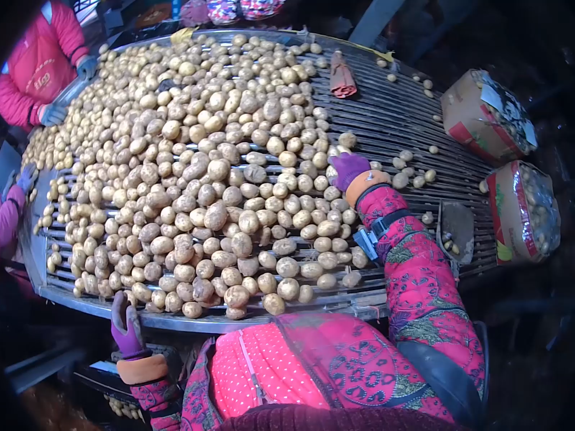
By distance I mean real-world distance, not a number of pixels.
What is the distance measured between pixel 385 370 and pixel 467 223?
704 millimetres

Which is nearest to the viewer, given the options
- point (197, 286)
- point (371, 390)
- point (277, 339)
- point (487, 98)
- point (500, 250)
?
point (371, 390)

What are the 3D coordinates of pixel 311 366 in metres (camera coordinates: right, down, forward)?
(0.021, 0.149, 0.180)

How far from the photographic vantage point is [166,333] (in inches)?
38.18

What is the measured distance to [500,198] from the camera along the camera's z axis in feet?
1.960

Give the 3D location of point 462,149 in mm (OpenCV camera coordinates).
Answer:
(786, -307, 737)

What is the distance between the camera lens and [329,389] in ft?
0.496

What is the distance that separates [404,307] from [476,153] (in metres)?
0.977

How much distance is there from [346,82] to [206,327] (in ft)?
2.597

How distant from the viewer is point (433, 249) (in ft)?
0.975

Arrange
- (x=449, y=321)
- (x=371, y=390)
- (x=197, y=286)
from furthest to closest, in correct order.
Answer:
(x=197, y=286) > (x=449, y=321) > (x=371, y=390)

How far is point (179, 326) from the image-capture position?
390 mm

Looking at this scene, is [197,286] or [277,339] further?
[197,286]

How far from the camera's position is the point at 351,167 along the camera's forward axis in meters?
0.466

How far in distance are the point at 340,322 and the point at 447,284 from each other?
156mm

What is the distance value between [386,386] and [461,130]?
0.970 metres

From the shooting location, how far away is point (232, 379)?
21.3cm

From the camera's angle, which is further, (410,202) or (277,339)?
(410,202)

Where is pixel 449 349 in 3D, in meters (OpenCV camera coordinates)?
(0.157, 0.134, 0.144)

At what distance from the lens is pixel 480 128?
0.575 m

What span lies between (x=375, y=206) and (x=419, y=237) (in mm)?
105

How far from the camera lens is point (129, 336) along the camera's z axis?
272mm

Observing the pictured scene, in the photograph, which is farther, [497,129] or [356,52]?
[356,52]
